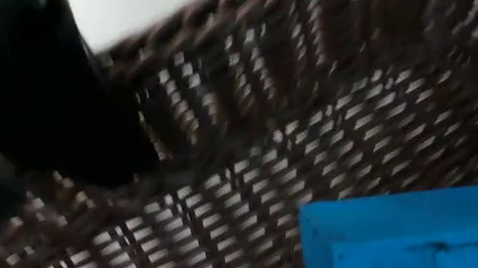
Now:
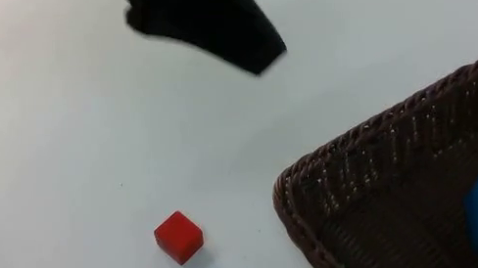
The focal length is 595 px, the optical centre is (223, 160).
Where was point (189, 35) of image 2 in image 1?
moved
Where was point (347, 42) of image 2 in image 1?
out of view
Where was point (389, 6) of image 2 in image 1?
out of view
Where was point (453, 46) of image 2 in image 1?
out of view
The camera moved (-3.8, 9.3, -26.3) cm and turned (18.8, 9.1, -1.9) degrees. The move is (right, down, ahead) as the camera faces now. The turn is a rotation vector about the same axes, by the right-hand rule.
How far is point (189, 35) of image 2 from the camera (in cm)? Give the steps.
Same point in image 1: it moved, so can't triangulate
Depth ≈ 26.6 cm
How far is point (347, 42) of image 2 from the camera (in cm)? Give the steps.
Same point in image 1: out of view, so can't triangulate
Depth ≈ 64.7 cm
